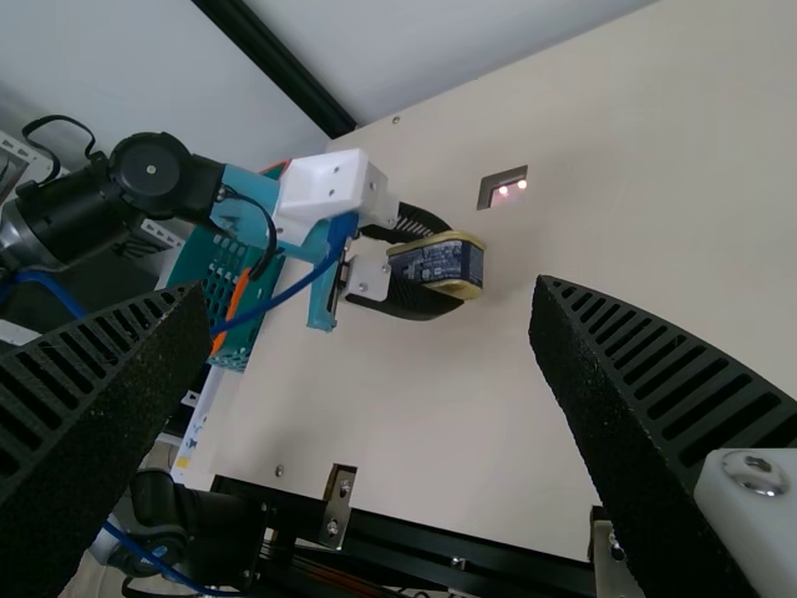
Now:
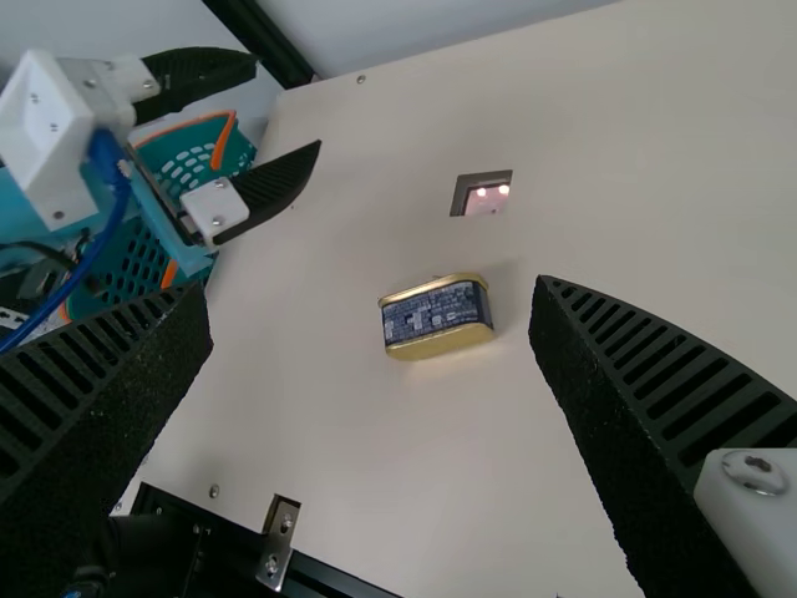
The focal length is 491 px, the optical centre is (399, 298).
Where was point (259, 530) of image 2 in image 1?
[320, 497]
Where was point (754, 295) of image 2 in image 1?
[744, 226]
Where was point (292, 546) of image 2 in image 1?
[350, 506]
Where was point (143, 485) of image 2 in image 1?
[217, 477]
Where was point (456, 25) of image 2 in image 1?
[474, 67]
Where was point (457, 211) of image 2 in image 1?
[483, 207]
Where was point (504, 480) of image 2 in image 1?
[538, 416]
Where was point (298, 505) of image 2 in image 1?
[354, 470]
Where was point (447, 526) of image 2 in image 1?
[489, 464]
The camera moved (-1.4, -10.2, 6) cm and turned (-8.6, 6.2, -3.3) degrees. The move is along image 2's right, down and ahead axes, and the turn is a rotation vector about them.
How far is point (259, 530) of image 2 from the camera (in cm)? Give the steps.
Match in image 1: (320, 497)
Lens distortion: small
Without the rotation = (320, 497) rotated by (8.6, -6.2, 3.3) degrees = (260, 413)
Shift in y = 413 - 530 = -117 px
Pixels from centre = 413 - 298 = 115 px
Depth = (focal length × move down - pixels from centre × move ahead) / shift = (491 × (-10.2) - 115 × 6) / (-117) = (-5008.2 - 690) / (-117) = -5698.2 / (-117) = 48.7 cm
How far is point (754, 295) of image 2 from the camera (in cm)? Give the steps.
Match in image 1: (744, 226)
Lens distortion: small
Without the rotation = (744, 226) rotated by (8.6, -6.2, 3.3) degrees = (684, 174)
Shift in y = 174 - 295 = -121 px
Pixels from centre = 174 - 298 = -124 px
Depth = (focal length × move down - pixels from centre × move ahead) / shift = (491 × (-10.2) - (-124) × 6) / (-121) = (-5008.2 - (-744)) / (-121) = -4264.2 / (-121) = 35.2 cm
